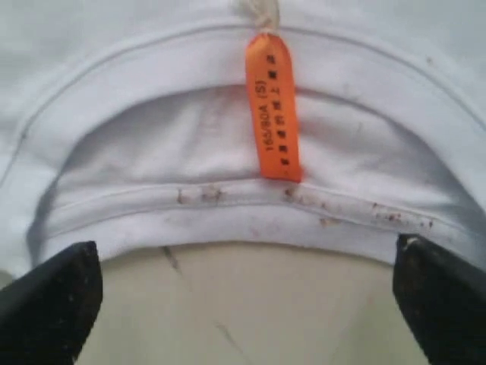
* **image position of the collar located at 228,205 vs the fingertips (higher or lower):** higher
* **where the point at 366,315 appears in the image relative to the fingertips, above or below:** below
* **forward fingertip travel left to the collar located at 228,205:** 26mm
